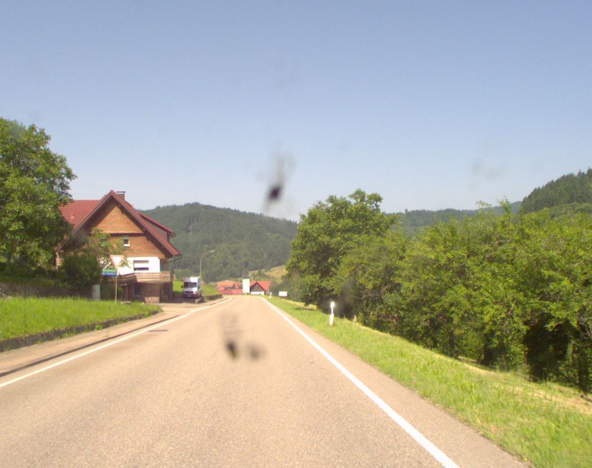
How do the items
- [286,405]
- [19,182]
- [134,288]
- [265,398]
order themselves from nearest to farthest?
[286,405] → [265,398] → [19,182] → [134,288]

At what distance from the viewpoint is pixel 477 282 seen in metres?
14.8

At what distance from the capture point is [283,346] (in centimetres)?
1282

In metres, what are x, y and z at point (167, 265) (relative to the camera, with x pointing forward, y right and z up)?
(61.91, -16.88, -4.05)

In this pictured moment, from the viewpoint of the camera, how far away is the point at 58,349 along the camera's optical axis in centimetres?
1188

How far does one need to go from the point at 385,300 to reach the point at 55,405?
68.5ft

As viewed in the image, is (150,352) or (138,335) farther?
(138,335)

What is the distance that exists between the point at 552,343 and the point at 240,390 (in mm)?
19028

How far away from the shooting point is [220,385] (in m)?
7.45

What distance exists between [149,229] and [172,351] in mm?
40368

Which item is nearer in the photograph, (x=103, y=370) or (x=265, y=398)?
(x=265, y=398)

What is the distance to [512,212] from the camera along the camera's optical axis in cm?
1664

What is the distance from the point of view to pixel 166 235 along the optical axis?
5521 cm

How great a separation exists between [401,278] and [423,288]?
3.60 meters

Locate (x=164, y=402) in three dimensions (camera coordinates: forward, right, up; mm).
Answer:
(6357, -1823, -2272)

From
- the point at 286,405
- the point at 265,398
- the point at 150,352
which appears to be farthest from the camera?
the point at 150,352

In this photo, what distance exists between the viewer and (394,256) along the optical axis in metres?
24.3

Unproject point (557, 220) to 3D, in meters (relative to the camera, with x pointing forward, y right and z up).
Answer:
(19.29, 9.45, 0.39)

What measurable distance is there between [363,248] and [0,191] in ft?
69.0

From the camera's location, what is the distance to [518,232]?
17948mm

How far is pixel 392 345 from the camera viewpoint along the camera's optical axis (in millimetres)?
12342

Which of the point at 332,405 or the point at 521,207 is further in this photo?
the point at 521,207

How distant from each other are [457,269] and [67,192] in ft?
91.8
